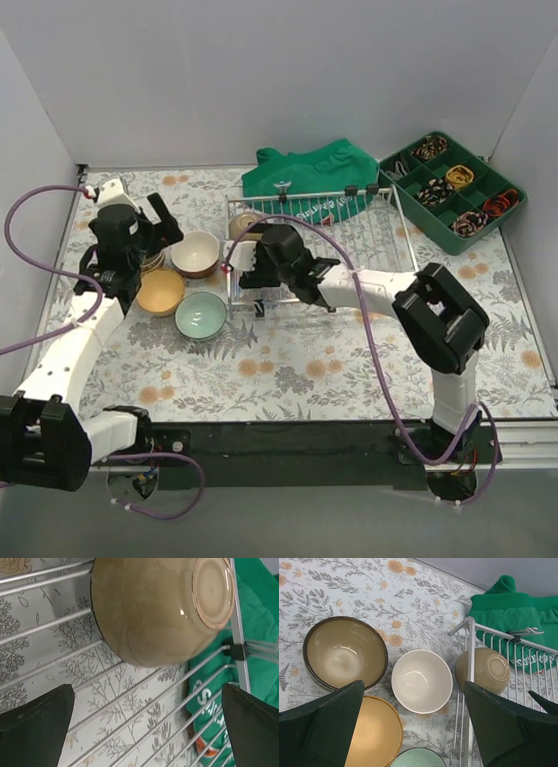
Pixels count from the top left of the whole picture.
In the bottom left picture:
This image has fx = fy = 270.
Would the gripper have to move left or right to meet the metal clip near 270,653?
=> Right.
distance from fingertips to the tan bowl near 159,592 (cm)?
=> 5.6 cm.
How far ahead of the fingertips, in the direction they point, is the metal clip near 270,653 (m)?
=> 0.092 m.
